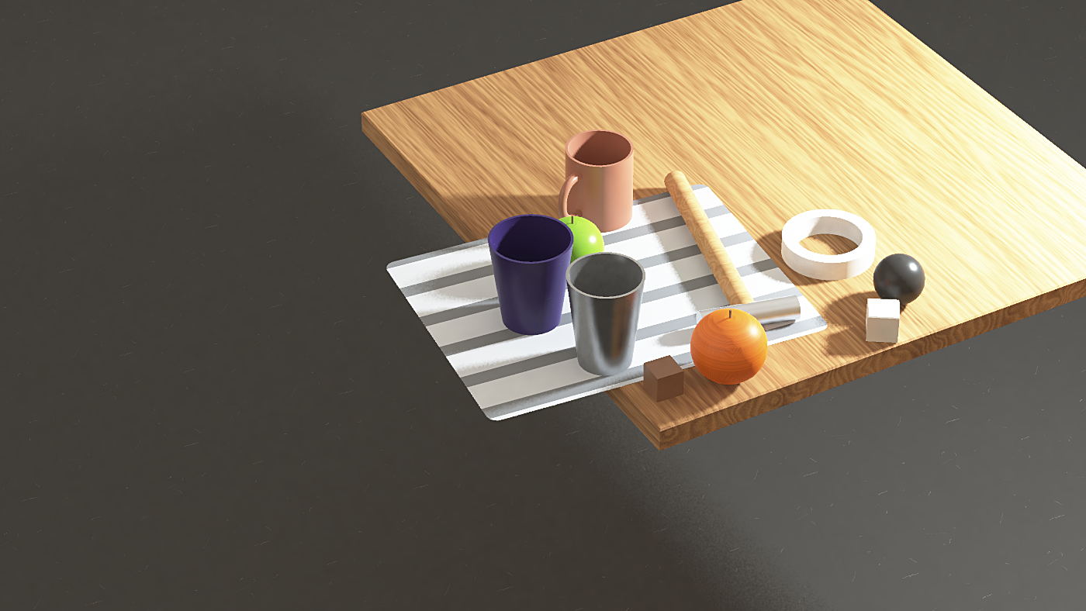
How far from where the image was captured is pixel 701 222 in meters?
3.151

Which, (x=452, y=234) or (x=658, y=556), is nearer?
(x=658, y=556)

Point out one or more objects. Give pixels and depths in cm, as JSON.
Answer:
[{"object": "hammer", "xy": [724, 262], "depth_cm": 308.9}, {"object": "cup", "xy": [530, 270], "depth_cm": 296.0}]

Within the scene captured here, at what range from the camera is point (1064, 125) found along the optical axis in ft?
15.253

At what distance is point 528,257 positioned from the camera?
304.9cm

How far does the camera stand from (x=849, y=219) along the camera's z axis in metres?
3.157

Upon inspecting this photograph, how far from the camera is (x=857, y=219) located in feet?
10.362

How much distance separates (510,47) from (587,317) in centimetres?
200.0

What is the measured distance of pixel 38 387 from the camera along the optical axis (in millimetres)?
4100

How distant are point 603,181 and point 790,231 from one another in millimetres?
216

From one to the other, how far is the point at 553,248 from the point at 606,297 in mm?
159

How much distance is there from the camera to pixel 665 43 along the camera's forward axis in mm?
3514

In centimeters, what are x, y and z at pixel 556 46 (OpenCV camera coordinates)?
(2.4, -45.0, 486.4)

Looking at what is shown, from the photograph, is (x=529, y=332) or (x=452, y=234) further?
(x=452, y=234)

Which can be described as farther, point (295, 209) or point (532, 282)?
point (295, 209)

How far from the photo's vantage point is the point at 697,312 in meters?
3.021

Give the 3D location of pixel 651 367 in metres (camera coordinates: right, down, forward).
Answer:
(0.113, 0.064, 2.930)

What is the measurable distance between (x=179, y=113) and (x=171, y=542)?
1.091 metres
